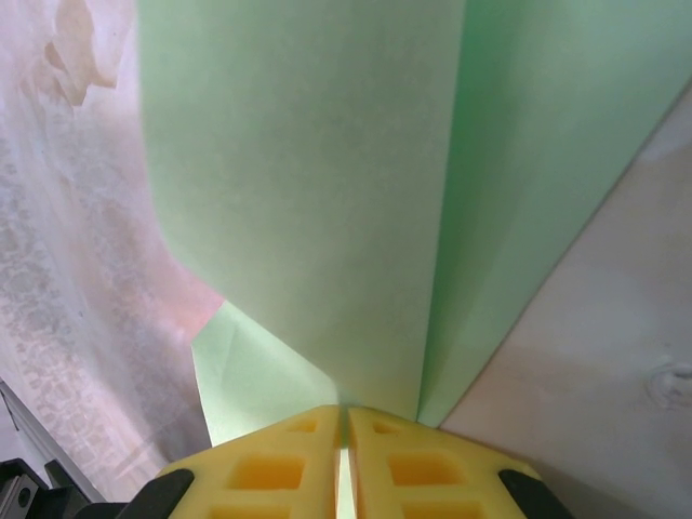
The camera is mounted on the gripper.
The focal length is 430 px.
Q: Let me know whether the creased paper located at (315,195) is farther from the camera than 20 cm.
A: nope
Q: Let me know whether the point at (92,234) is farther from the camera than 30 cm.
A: nope
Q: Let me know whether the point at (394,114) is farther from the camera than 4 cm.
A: yep
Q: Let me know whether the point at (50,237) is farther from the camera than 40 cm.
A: nope
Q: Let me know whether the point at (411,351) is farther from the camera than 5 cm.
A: yep
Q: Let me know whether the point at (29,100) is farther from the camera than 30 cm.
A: nope
